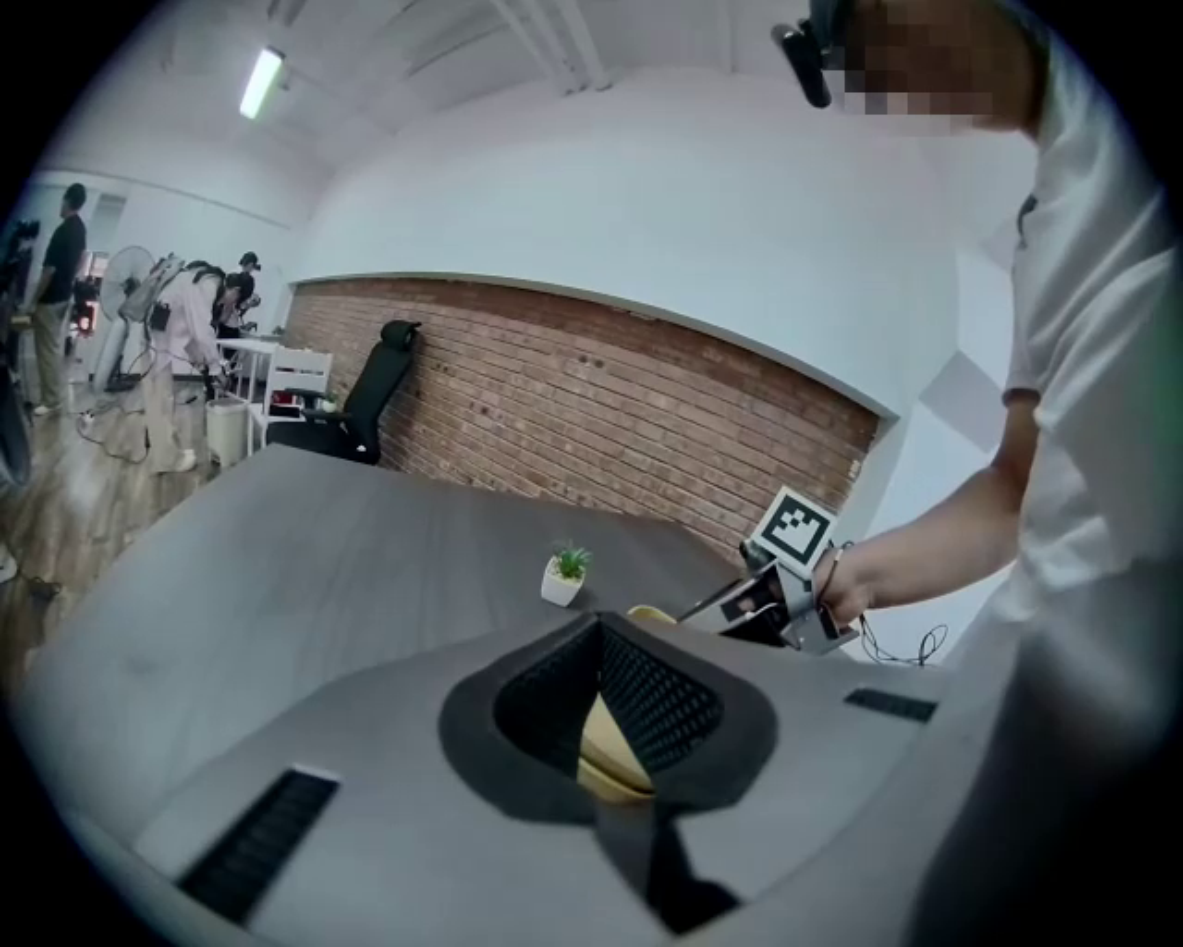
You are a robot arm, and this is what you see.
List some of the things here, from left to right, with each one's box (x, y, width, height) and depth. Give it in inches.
black office chair: [266, 320, 155, 144]; 48.8 in
small potted green plant: [542, 542, 50, 65]; 14.4 in

